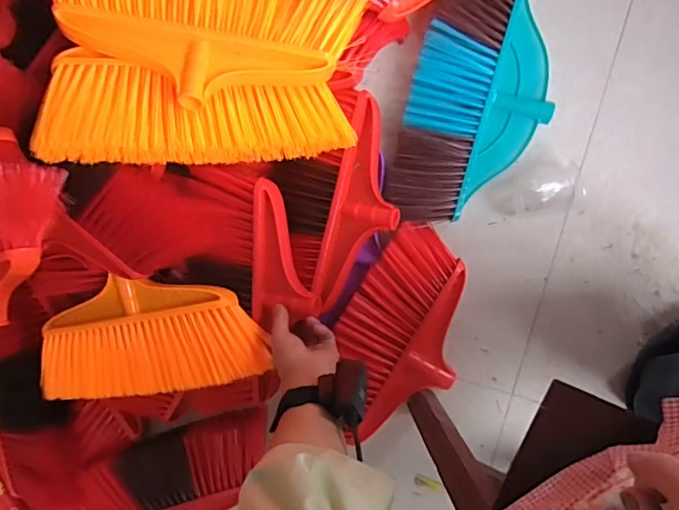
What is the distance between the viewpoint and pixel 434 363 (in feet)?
2.353

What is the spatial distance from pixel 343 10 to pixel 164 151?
275 millimetres

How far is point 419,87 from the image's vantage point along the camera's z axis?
70.9 centimetres

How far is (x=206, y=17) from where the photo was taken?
59.7cm

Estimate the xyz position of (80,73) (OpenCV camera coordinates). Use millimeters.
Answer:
(-296, -206, 588)

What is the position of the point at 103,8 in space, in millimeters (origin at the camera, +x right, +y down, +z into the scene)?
(-263, -274, 578)

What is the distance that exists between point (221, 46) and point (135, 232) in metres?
0.249

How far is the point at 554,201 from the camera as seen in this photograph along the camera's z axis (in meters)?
0.717

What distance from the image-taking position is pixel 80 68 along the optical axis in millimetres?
590

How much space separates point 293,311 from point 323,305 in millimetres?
45

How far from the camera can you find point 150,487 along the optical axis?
801 millimetres

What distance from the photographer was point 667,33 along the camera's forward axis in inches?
27.89

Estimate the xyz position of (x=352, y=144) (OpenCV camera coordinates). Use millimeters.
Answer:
(18, -142, 663)

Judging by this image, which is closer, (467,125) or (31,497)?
(467,125)

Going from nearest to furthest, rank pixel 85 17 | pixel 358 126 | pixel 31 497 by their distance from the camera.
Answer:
pixel 85 17
pixel 358 126
pixel 31 497

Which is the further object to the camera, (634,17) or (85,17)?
(634,17)

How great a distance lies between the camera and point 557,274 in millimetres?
720

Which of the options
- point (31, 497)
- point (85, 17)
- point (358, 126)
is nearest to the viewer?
point (85, 17)

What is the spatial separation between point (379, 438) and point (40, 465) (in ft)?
1.697

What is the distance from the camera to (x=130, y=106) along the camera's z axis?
0.595m

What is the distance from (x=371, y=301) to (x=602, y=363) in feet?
1.138

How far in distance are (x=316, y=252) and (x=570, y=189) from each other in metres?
0.369

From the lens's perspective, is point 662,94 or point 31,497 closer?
point 662,94
